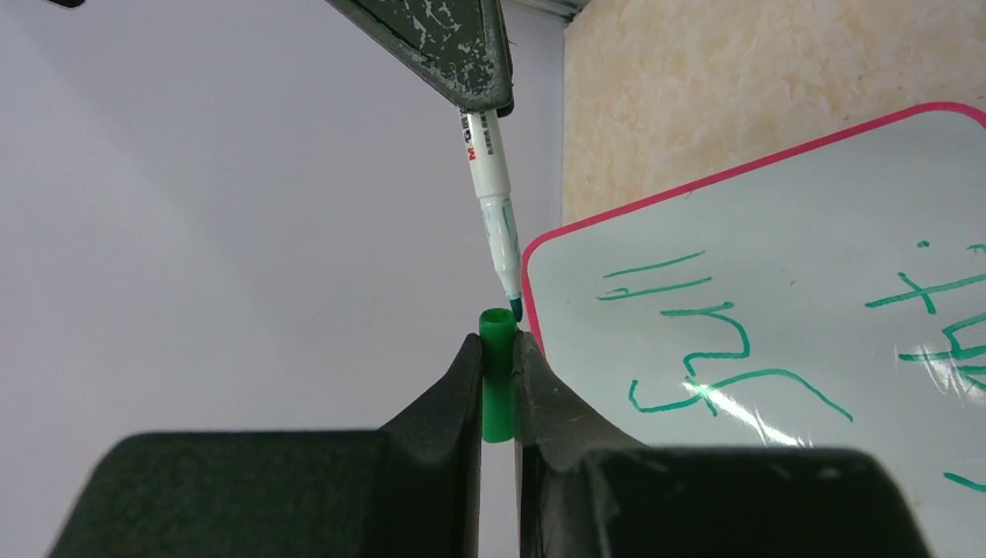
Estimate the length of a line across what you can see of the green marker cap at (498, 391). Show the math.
Actual size ≈ 4.0 cm
Opposite edges: (498, 308), (498, 442)
Size in pixels = 442 - 308 = 134 px
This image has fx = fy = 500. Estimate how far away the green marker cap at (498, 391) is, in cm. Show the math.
Depth = focal length · actual size / size in pixels = 500 · 4.0 / 134 = 14.9 cm
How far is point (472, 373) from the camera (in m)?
0.11
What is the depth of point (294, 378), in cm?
64.7
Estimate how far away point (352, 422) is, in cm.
66.9
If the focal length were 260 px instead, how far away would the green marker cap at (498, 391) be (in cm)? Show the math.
Depth = focal length · actual size / size in pixels = 260 · 4.0 / 134 = 7.8 cm
